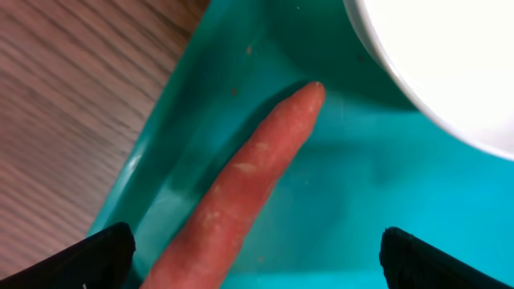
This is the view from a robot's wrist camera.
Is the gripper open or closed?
Open
From fingertips to the carrot @ [249, 168], what's the distance? Reply in plain English.
The gap is 2.5 cm.
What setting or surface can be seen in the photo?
There is a teal tray on a brown surface with a wood-grain look.
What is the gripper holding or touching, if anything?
Nothing that can be seen
